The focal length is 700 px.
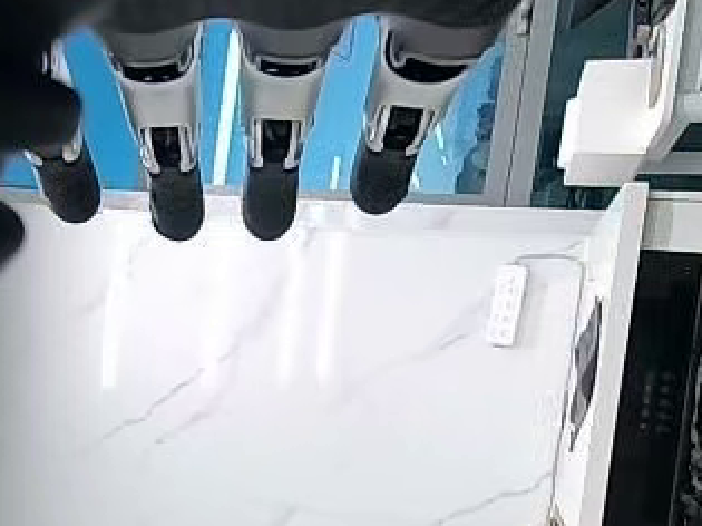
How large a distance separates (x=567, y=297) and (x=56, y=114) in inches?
78.55

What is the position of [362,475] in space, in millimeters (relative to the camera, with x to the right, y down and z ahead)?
(29, 608, 1995)

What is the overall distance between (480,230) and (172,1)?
196.3cm

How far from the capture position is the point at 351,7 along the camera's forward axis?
0.09 meters

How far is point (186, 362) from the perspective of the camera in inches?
83.36

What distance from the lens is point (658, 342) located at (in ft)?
4.69

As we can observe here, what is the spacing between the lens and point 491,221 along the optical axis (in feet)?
6.60

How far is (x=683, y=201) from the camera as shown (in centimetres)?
144.5

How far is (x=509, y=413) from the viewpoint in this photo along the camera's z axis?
77.85 inches

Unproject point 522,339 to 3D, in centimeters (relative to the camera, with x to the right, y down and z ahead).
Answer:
(44.3, 21.1, 198.5)

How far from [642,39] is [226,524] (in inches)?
64.71

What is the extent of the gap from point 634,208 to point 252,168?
1.36 m

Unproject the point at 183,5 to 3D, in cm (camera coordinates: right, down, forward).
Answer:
(-2.1, -3.1, 8.6)

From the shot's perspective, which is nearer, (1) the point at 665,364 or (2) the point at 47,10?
(2) the point at 47,10

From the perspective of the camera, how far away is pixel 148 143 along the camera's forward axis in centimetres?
15.3

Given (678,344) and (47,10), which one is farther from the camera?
(678,344)

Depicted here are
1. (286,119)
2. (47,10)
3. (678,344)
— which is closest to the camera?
(47,10)

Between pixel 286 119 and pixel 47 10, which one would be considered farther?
pixel 286 119

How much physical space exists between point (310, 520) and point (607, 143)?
124.2 cm

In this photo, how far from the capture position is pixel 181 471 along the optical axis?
2.10 metres

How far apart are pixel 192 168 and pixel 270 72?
41mm

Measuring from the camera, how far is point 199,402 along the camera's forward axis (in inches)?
82.65

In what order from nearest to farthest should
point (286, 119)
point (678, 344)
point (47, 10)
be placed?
point (47, 10) → point (286, 119) → point (678, 344)
